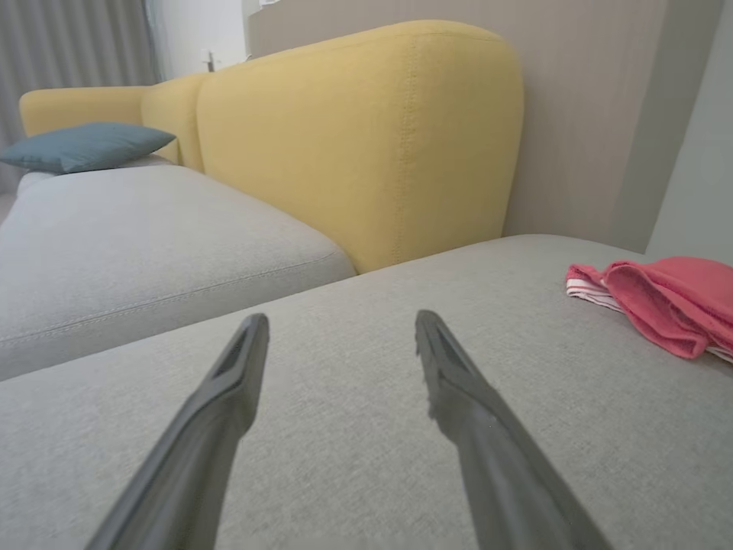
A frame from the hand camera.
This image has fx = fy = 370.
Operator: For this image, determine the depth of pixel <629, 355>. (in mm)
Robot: 293 mm.
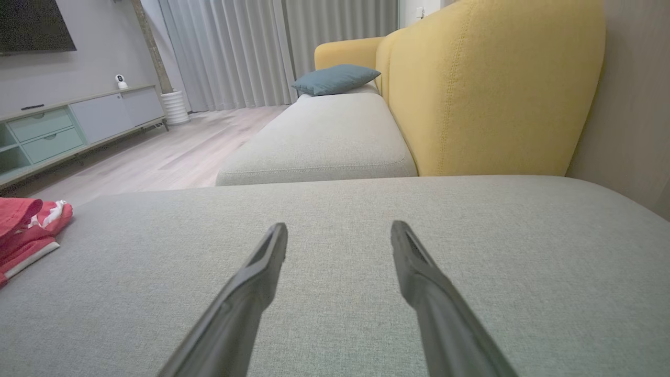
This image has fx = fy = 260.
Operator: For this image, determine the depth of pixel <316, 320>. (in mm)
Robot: 232 mm.
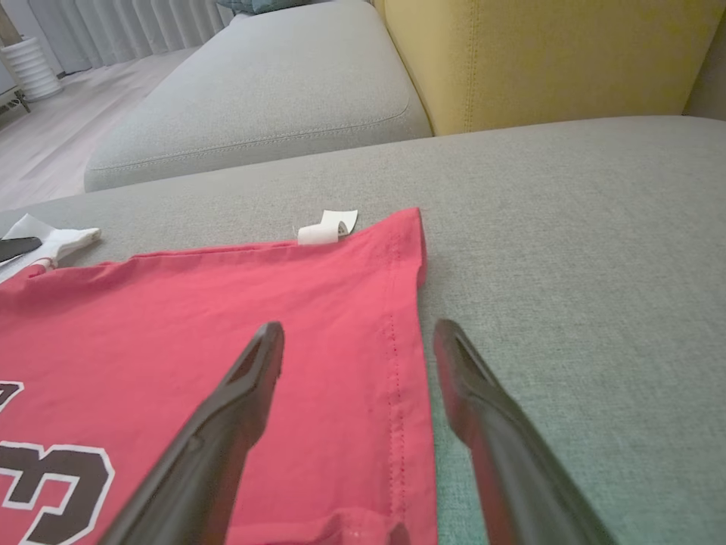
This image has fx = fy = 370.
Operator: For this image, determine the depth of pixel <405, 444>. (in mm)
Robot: 147 mm.
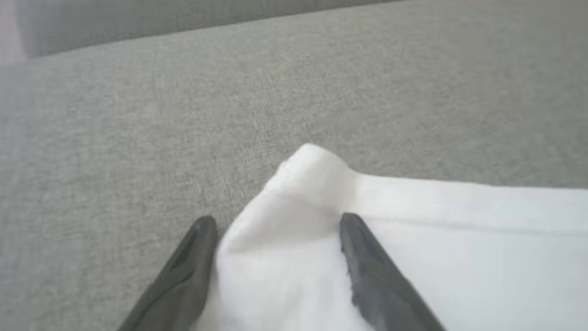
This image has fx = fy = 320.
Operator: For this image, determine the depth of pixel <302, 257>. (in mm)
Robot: 91 mm.
